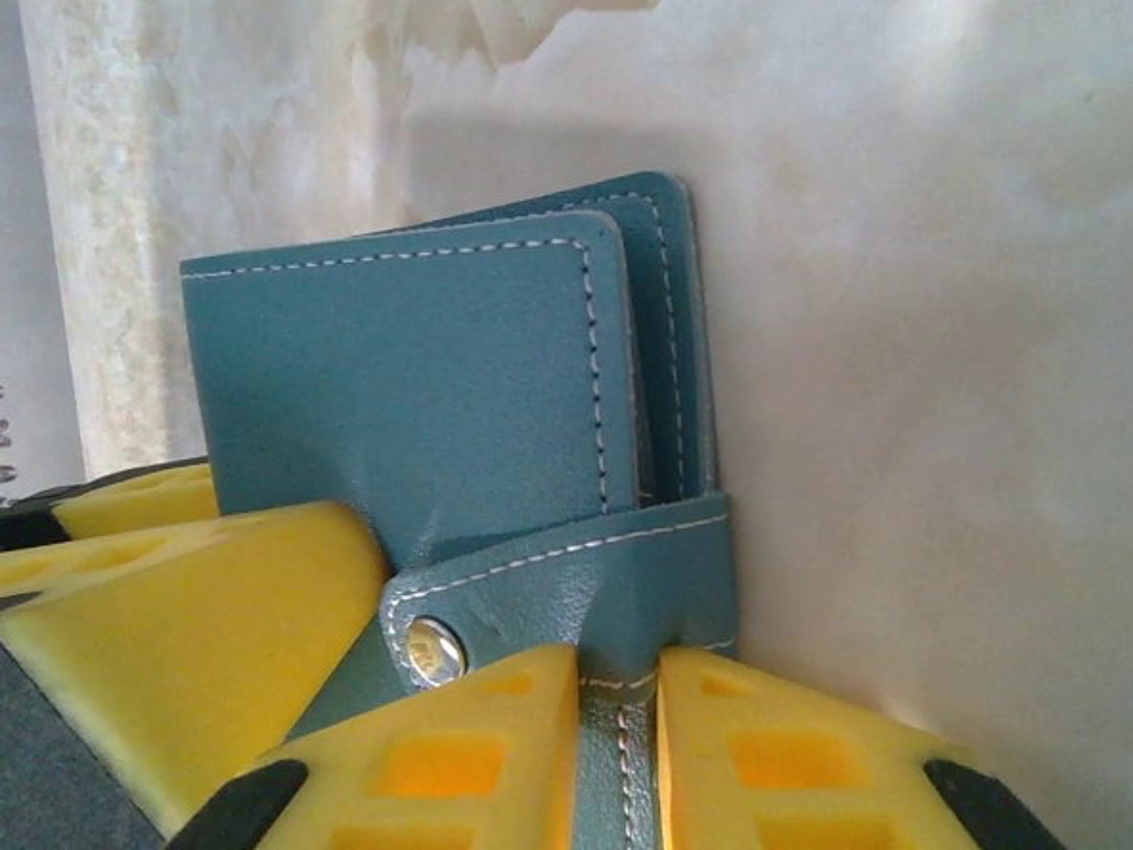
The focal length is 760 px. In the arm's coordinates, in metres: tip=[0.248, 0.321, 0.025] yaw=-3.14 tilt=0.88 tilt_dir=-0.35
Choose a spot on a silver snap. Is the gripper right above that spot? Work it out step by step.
Silver snap: pixel (435, 649)
Where the gripper would land: (617, 683)
Gap right in the picture ≈ -0.021 m
Gap up in the picture ≈ 0.002 m
Picture right, in the arm's axes = (cos(yaw), sin(yaw)) = (cos(-3.14), sin(-3.14)) = (-1.000, -0.002)
Picture up, in the arm's axes = (-sin(yaw), cos(yaw)) = (0.002, -1.000)
Move = gap right × picture right + gap up × picture up = -0.021 × (-1.000, -0.002) + 0.002 × (0.002, -1.000) = (0.021, -0.002) m
Target = tip + move = (0.248, 0.321) + (0.021, -0.002) = (0.269, 0.319) m
Length of the move = √(0.021² + (-0.002)²) = 0.021 m
Lined up (within 0.02 m)? 0.021 ≥ 0.02, so no
